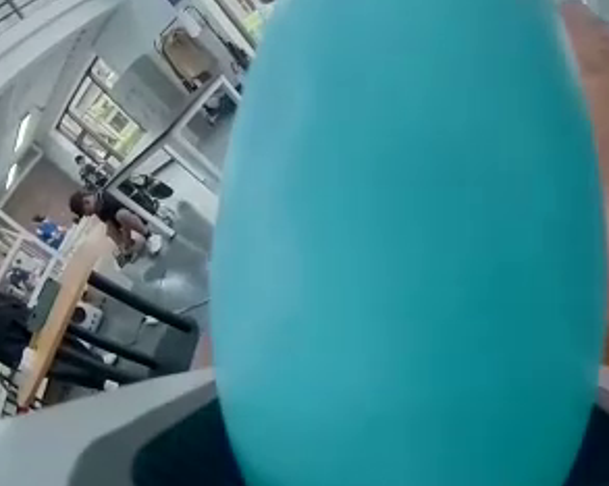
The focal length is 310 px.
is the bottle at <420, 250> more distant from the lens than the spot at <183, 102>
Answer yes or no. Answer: No
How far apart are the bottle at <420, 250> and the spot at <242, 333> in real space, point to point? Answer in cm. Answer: 4.2 centimeters
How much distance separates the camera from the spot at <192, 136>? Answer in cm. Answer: 490.1 centimeters
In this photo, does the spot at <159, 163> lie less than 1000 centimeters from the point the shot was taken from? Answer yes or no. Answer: Yes
